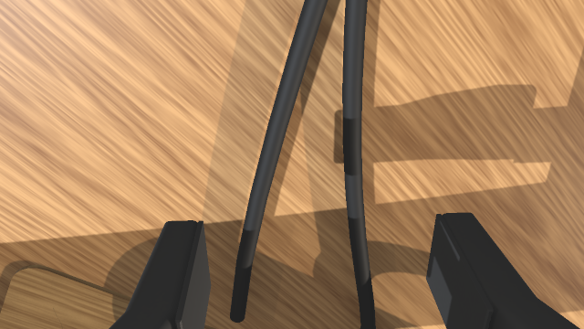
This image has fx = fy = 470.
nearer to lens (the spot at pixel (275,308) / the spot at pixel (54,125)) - the spot at pixel (54,125)
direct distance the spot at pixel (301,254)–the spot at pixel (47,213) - 104 mm
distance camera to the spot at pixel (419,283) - 207 mm
